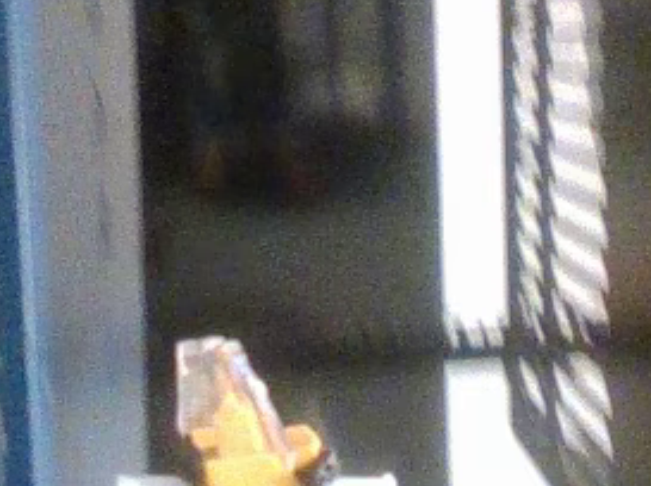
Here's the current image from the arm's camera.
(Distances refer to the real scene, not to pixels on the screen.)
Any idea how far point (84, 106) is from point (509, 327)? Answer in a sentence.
It's about 13.6 in.
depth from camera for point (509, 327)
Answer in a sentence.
Its depth is about 24.5 in.
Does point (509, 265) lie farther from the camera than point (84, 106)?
yes
